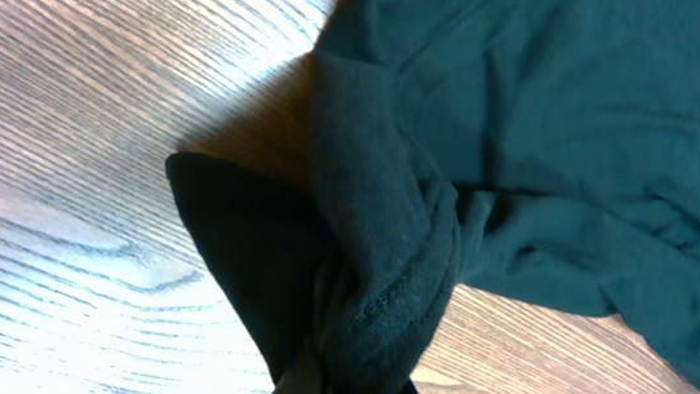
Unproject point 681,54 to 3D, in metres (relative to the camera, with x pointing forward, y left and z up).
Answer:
(0.306, -0.246, 0.105)

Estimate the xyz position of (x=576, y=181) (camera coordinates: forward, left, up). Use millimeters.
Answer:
(307, -167, 11)

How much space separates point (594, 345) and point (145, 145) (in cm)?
37.6

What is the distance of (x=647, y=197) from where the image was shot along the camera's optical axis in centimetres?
33.1

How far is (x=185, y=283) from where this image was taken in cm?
23.9

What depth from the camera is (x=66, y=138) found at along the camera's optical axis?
206mm

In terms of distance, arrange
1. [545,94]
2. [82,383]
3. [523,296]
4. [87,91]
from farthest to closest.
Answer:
[523,296]
[545,94]
[82,383]
[87,91]

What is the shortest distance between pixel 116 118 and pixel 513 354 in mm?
318

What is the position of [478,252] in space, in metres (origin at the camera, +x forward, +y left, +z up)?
(0.283, -0.086, -0.037)

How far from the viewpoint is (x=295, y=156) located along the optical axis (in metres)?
0.244

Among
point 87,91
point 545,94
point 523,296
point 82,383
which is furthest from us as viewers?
point 523,296

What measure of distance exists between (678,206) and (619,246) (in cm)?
6.4

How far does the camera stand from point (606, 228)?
320 millimetres

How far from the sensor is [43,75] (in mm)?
197

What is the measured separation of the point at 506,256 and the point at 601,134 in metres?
0.114

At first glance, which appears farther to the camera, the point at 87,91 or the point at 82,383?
the point at 82,383

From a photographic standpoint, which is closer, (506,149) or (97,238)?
(97,238)

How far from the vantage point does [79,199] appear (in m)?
0.213

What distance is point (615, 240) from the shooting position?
1.063 ft

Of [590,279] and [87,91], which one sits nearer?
[87,91]

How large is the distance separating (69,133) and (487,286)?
273 millimetres

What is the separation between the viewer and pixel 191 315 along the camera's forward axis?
24.4 cm

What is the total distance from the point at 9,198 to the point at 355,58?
0.191 meters
